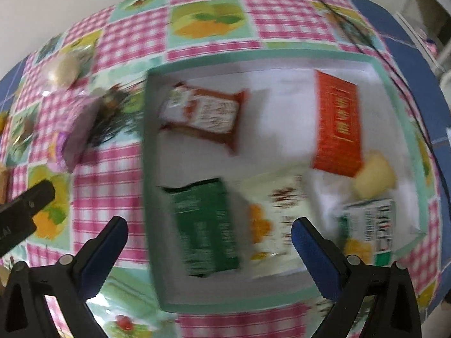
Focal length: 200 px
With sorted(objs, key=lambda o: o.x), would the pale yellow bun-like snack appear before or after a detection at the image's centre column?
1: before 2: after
2: after
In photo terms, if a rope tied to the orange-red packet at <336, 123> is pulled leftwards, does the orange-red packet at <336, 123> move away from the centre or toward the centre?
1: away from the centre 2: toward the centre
2: toward the centre
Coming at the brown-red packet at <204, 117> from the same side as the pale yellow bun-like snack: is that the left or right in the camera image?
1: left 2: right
2: right
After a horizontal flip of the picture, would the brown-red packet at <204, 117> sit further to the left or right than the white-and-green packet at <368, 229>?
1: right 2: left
1: right
